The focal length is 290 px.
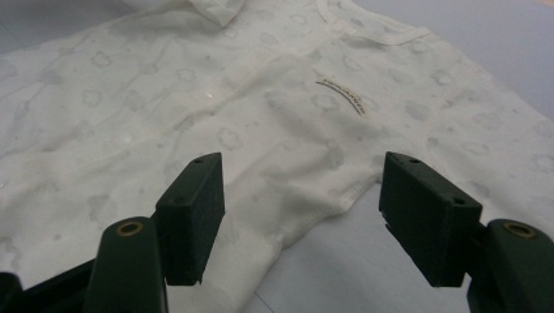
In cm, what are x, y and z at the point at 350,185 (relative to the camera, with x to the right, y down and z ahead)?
(4.1, 1.6, 15.5)

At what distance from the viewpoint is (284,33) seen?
0.241 meters

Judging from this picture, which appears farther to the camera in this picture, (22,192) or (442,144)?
(442,144)

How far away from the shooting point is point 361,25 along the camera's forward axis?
0.252 metres

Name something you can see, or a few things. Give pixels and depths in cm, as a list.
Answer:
- cloth (261,98): 19.2 cm

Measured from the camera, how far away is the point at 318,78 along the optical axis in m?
0.194

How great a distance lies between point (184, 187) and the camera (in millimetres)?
75

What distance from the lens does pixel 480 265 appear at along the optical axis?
6.2cm

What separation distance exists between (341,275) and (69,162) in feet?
0.502

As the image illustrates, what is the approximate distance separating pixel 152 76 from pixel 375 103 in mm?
160

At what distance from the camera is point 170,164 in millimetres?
160

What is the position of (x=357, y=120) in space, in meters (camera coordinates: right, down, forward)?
(0.049, -0.021, 0.172)

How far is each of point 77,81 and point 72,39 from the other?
0.058 metres

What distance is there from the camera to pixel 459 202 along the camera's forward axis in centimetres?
6.8

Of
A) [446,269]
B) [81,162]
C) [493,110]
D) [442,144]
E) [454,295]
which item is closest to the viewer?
[446,269]

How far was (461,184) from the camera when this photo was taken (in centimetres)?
16.1

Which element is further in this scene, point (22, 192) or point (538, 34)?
point (538, 34)

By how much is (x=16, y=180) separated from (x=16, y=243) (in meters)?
0.029
